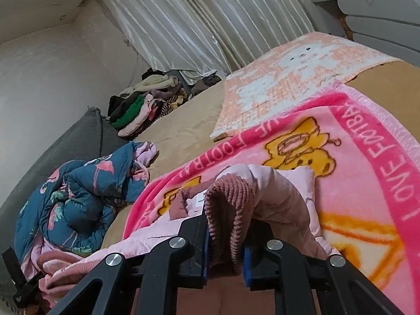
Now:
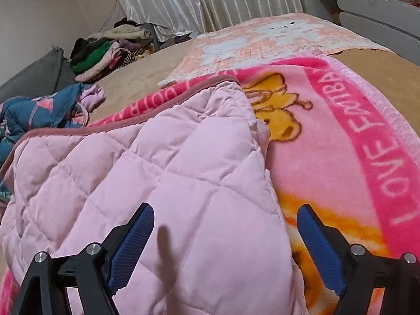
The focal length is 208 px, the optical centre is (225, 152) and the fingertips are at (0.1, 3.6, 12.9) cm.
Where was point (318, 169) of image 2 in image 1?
[349, 192]
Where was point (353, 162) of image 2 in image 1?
[374, 181]
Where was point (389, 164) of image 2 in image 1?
[399, 177]
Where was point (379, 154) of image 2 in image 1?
[391, 171]
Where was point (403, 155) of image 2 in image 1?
[410, 168]
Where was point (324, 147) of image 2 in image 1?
[353, 174]
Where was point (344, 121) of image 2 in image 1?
[365, 150]
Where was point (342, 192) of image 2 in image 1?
[367, 205]
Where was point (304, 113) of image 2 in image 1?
[335, 150]
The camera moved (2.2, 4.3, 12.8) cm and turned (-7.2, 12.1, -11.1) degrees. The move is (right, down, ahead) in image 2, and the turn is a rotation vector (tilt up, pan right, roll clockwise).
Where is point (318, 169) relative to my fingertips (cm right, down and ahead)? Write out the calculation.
In image 1: (349, 192)
Lens distortion: too large to triangulate
Depth by eye ≈ 24.2 cm
Right of the camera ≈ 11.6 cm
Down from the camera ≈ 2.2 cm
From the fingertips = (right, down, depth) - fingertips = (11.6, 2.2, 24.2) - (0.1, 3.6, 12.9) = (11.5, -1.4, 11.3) cm
If I closed now, would that point be between the fingertips? no
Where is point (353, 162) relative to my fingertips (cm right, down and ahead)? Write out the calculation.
In image 1: (374, 181)
Lens distortion: too large to triangulate
Depth by eye ≈ 22.9 cm
Right of the camera ≈ 16.3 cm
Down from the camera ≈ 1.3 cm
From the fingertips = (right, down, depth) - fingertips = (16.3, 1.3, 22.9) - (0.1, 3.6, 12.9) = (16.2, -2.3, 10.0) cm
If I closed now, would that point be between the fingertips? no
